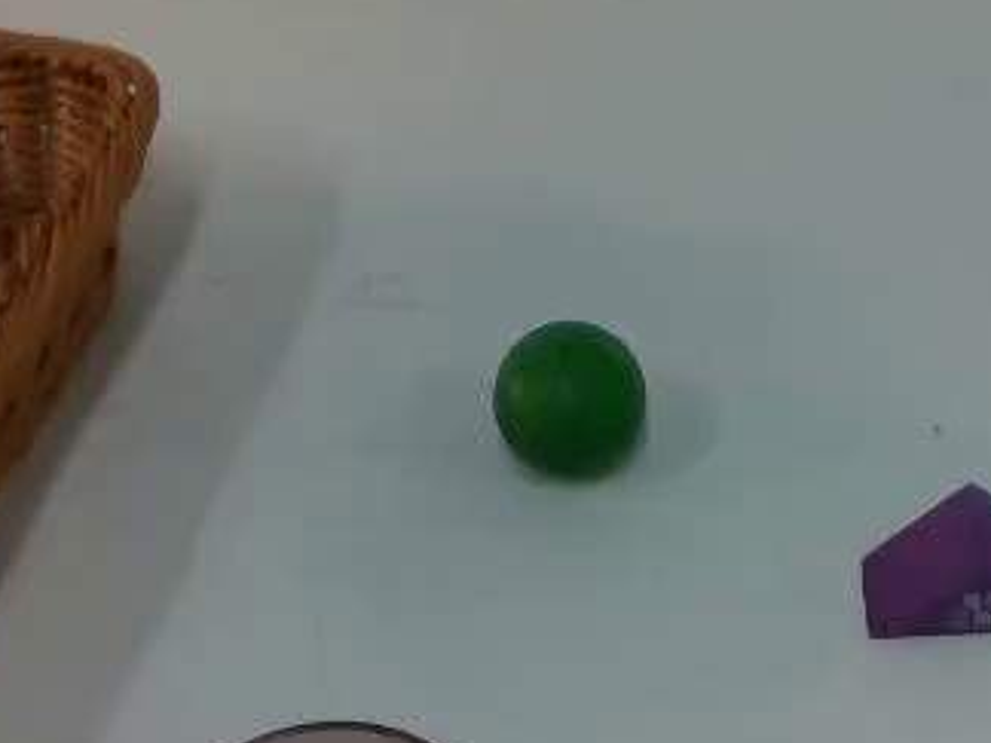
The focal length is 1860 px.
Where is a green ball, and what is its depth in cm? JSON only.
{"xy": [570, 399], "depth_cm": 52.3}
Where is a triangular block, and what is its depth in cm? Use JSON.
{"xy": [977, 573], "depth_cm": 47.6}
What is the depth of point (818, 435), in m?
0.556
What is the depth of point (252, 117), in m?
0.675
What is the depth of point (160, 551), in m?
0.536
